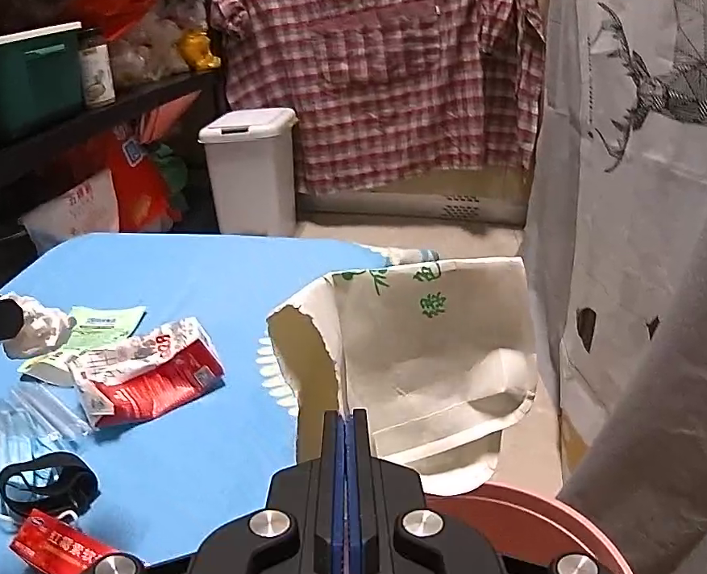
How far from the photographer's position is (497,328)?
16.1 centimetres

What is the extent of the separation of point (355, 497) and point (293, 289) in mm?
419

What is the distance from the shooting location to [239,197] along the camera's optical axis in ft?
3.805

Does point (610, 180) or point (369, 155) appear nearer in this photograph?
point (610, 180)

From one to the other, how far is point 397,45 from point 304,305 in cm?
114.5

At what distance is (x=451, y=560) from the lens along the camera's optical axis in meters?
0.066

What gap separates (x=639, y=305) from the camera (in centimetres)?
44.7

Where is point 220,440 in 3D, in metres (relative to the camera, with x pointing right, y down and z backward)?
(-0.093, 0.107, -0.327)

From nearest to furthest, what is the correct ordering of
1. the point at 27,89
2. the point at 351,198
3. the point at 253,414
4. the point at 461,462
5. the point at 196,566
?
the point at 196,566
the point at 461,462
the point at 253,414
the point at 27,89
the point at 351,198

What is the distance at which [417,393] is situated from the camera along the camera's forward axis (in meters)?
0.157

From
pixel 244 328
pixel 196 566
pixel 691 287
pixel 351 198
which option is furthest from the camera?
pixel 351 198

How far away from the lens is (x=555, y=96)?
2.869 ft

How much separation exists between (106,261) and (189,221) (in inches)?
26.00

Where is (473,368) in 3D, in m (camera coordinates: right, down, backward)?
(0.040, 0.027, -0.160)

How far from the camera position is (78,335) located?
17.35 inches

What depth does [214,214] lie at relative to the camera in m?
1.241

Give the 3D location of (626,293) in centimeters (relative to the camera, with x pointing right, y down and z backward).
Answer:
(29.2, 0.4, -47.2)

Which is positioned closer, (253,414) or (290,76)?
(253,414)

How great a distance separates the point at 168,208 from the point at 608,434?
103.6cm

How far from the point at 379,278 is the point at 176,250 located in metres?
0.492

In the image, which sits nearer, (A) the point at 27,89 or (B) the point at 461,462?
(B) the point at 461,462

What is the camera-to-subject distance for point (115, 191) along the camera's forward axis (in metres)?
0.903

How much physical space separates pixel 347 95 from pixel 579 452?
0.980 metres
